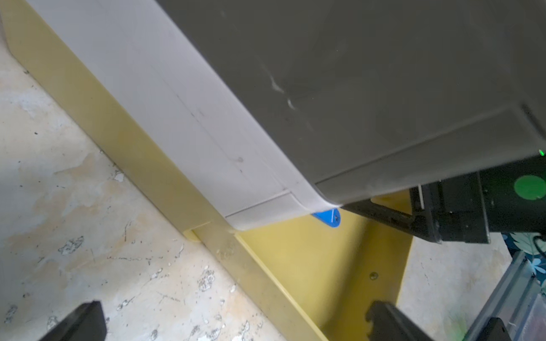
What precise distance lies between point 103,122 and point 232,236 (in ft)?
0.342

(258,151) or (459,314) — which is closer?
(258,151)

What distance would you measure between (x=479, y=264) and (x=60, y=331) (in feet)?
1.937

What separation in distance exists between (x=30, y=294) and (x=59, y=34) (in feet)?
0.464

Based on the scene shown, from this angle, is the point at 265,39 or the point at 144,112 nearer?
the point at 265,39

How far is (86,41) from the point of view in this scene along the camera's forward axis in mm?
118

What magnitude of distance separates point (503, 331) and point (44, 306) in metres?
0.572

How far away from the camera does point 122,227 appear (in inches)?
7.62

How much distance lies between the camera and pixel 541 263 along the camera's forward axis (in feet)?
2.003

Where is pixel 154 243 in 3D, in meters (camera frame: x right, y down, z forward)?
(-0.090, 0.051, 0.204)

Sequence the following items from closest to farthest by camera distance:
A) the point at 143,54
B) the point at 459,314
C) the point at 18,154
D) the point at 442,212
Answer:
the point at 143,54, the point at 18,154, the point at 442,212, the point at 459,314

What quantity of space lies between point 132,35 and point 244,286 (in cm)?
18.9

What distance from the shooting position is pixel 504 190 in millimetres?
199

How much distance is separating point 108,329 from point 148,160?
0.107 metres

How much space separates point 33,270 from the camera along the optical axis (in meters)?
0.158

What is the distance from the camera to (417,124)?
0.070m

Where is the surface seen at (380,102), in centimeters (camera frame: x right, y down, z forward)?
(2.5, -1.6, 7.1)

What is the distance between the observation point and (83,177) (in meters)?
0.186

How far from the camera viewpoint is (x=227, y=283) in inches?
9.10

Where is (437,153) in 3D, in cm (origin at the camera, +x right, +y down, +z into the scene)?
(3.8, -0.4, 7.2)

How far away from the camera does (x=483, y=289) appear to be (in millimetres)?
489

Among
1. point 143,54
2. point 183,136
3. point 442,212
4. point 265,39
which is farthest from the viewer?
point 442,212

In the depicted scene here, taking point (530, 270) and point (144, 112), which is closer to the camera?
point (144, 112)
